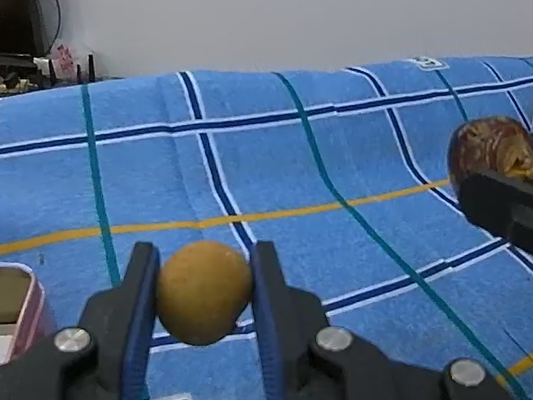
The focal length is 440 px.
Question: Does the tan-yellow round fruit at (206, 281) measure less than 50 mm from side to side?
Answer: yes

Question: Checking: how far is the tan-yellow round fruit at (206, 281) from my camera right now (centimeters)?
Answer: It's about 10.2 cm away.

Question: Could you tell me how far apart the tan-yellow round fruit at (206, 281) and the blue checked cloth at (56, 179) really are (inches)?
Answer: Around 7.9 in, point to point.

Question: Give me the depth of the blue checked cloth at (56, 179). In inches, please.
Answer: Approximately 10.9 in.

